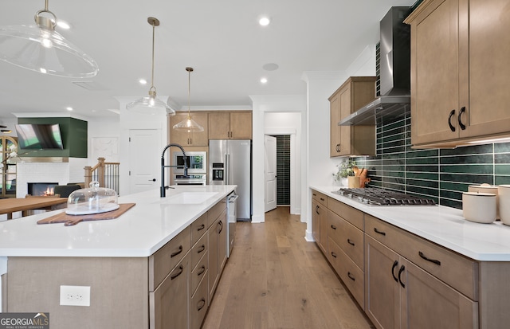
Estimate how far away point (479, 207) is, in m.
1.128
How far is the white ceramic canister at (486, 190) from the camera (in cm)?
120.2
